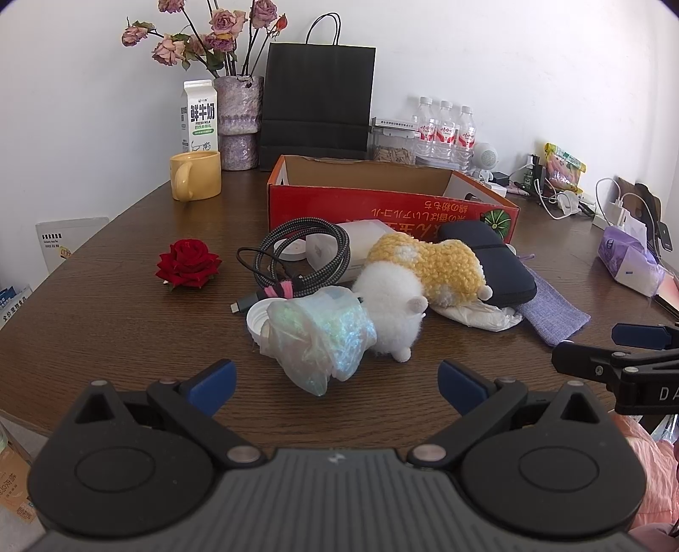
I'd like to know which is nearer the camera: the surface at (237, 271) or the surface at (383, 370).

The surface at (383, 370).

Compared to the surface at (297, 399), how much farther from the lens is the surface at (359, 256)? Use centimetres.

10.6 cm.

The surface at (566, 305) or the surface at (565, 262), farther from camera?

The surface at (565, 262).

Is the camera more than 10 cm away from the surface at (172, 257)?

Yep.

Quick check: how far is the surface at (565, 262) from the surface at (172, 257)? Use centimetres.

54.8 cm.

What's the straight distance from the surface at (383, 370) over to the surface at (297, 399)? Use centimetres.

6.4 cm.

